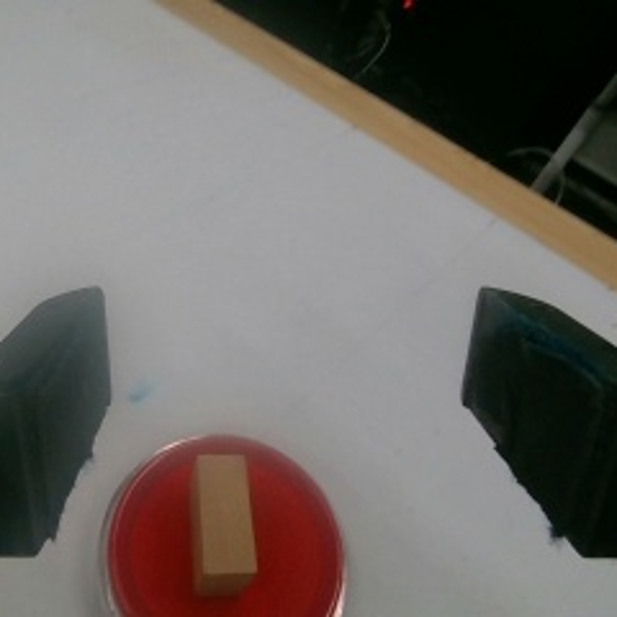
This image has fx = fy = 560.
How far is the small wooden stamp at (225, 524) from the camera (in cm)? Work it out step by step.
Actual size ≈ 1.7 cm
Opposite edges: (194, 524), (253, 524)
Size in pixels = 253 - 194 = 59 px
Depth = focal length × actual size / size in pixels = 560 × 1.7 / 59 = 16.1 cm
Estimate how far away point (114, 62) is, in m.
0.399
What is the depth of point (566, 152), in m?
1.448
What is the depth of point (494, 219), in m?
0.368
